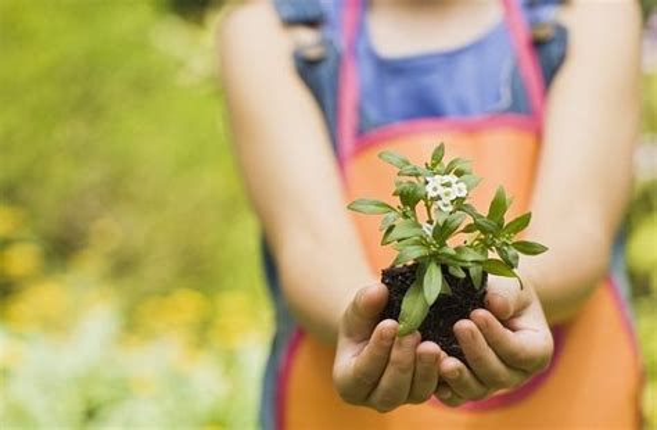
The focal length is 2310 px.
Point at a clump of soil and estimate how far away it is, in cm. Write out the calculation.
Pixel: (438, 308)
Endpoints: (381, 279), (466, 318)
Apparent size = √((466 - 381)² + (318 - 279)²) = 94 px
Real size ≈ 4.6 cm
Depth = focal length · real size / apparent size = 2310 · 4.6 / 94 = 113.0 cm
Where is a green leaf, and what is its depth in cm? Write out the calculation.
Pixel: (412, 310)
Endpoints: (405, 334), (420, 282)
Apparent size = √((420 - 405)² + (334 - 282)²) = 54 px
Real size ≈ 2.6 cm
Depth = focal length · real size / apparent size = 2310 · 2.6 / 54 = 111.2 cm
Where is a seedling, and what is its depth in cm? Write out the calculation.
Pixel: (442, 237)
Endpoints: (431, 154), (459, 348)
Apparent size = √((459 - 431)² + (348 - 154)²) = 196 px
Real size ≈ 9.5 cm
Depth = focal length · real size / apparent size = 2310 · 9.5 / 196 = 112.0 cm
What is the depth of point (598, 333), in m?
1.428
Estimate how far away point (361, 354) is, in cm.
116.0
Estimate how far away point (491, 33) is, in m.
1.462
